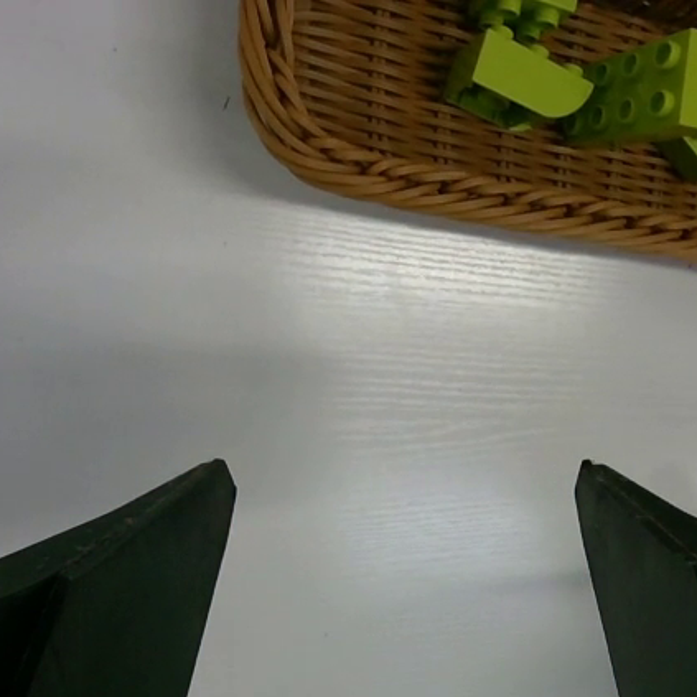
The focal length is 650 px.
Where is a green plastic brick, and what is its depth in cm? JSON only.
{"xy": [658, 91], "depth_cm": 22.8}
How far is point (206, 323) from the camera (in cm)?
25.9
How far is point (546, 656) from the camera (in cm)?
35.2
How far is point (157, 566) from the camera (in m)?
0.110
